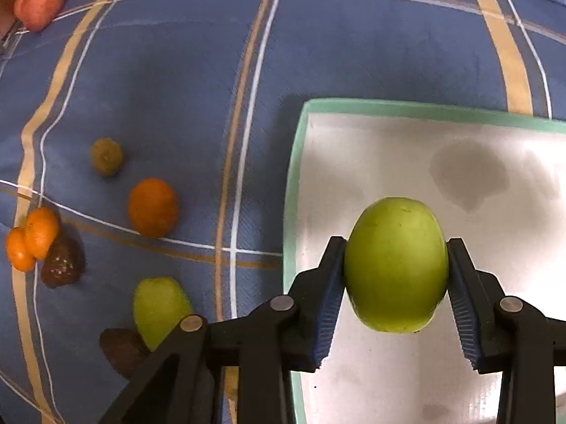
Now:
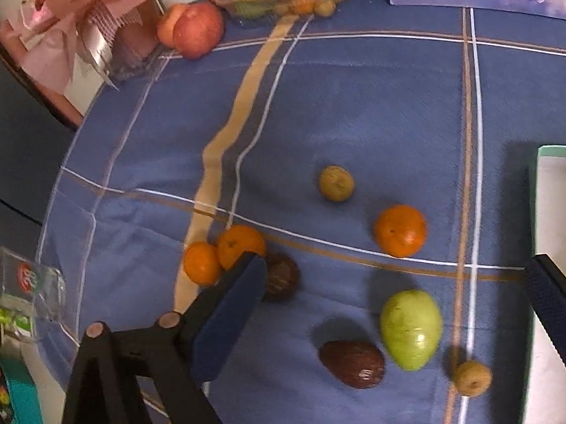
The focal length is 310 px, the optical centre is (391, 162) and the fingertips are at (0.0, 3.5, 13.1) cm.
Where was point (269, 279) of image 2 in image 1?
[51, 263]
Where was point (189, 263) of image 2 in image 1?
[9, 250]
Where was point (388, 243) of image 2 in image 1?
[135, 222]
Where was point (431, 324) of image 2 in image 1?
[170, 316]
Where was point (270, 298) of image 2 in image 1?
[52, 283]
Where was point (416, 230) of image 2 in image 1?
[158, 207]
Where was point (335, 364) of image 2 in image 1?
[112, 355]
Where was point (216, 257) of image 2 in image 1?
[24, 241]
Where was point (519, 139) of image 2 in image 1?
[302, 93]
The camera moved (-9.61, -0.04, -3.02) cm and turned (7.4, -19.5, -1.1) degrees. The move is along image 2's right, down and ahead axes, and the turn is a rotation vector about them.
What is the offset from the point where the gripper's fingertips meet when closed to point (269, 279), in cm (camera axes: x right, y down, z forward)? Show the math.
Match in image 1: (51, 263)
Lens distortion: too large to triangulate
Estimated depth ≈ 18.9 cm
Right of the camera ≈ -8.3 cm
Down from the camera ≈ 8.0 cm
From the fingertips = (right, down, depth) - fingertips = (-8.3, 8.0, 18.9) - (0.0, 3.5, 13.1) = (-8.3, 4.5, 5.8) cm
Would closing now pinch that exact spot? no
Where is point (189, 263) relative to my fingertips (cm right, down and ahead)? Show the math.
Match in image 1: (9, 250)
Lens distortion: too large to triangulate
Estimated depth ≈ 19.6 cm
Right of the camera ≈ -15.9 cm
Down from the camera ≈ 7.9 cm
From the fingertips = (right, down, depth) - fingertips = (-15.9, 7.9, 19.6) - (0.0, 3.5, 13.1) = (-15.9, 4.4, 6.5) cm
Would closing now pinch that exact spot? no
